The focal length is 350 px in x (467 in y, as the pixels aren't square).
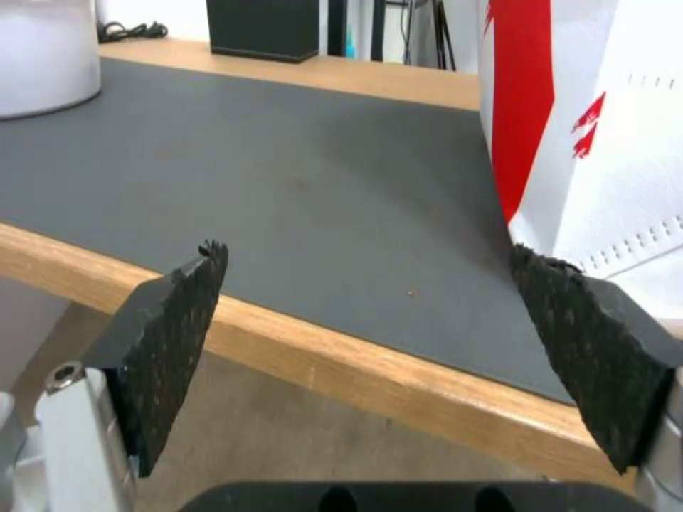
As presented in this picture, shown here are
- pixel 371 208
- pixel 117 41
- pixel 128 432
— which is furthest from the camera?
pixel 117 41

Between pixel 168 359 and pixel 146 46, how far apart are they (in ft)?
2.825

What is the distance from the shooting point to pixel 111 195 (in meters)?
0.309

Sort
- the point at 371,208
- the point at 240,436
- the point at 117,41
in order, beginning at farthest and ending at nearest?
the point at 240,436 → the point at 117,41 → the point at 371,208

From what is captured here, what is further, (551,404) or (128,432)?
(551,404)

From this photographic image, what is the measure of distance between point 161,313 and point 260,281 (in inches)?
5.75

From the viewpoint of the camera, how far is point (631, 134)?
173mm

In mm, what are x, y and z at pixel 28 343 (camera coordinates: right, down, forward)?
(-1071, 227, 1173)

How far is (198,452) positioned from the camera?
3.216 ft

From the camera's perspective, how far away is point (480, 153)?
0.395 meters

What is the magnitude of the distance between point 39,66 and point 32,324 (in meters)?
1.133

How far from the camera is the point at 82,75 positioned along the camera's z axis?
1.461 feet

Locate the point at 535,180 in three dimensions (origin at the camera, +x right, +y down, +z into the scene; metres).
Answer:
(0.118, -0.035, 0.211)

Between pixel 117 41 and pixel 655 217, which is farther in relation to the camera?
pixel 117 41

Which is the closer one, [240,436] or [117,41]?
[117,41]

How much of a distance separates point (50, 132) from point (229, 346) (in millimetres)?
367

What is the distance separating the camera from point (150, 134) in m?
0.412

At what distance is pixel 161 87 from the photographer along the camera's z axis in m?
0.544

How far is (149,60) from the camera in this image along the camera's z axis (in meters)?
0.673

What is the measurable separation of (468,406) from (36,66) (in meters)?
0.513

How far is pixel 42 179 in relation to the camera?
32.7 centimetres

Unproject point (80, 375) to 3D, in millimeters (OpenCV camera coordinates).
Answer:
(-54, 19, 71)
